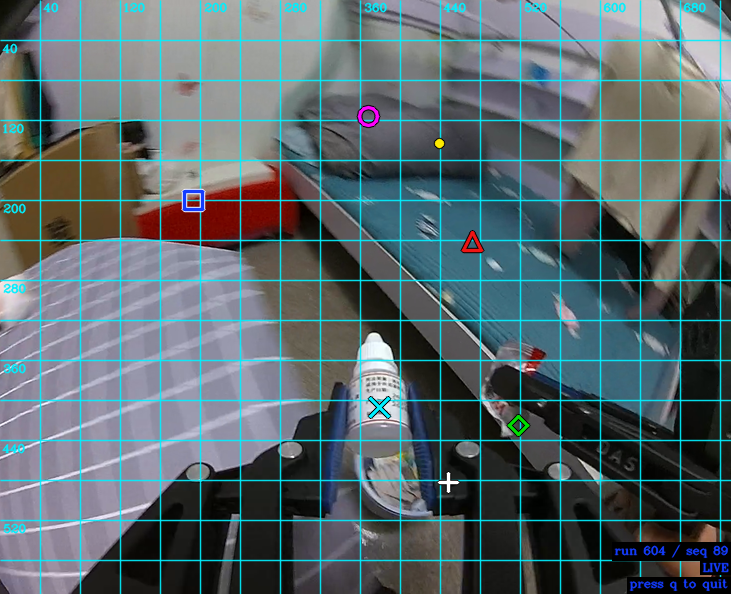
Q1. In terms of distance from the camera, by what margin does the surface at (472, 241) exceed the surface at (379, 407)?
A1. Depth-wise, the surface at (472, 241) exceeds the surface at (379, 407) by 81.5 centimeters.

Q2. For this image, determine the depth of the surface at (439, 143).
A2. Seen from the camera, the surface at (439, 143) lies at a depth of 123.5 centimeters.

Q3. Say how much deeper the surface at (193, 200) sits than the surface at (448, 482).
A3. The front-to-back separation from the surface at (448, 482) back to the surface at (193, 200) is 110.2 centimeters.

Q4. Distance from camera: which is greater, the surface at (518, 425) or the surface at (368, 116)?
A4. Measured from the camera, the farther of the surface at (518, 425) and the surface at (368, 116) is the surface at (368, 116).

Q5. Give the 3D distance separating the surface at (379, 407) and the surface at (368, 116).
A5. distance from the surface at (379, 407) to the surface at (368, 116) is roughly 138.3 centimeters

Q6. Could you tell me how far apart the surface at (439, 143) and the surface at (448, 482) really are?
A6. The segment joining the surface at (439, 143) and the surface at (448, 482) has a length of 142.3 centimeters.

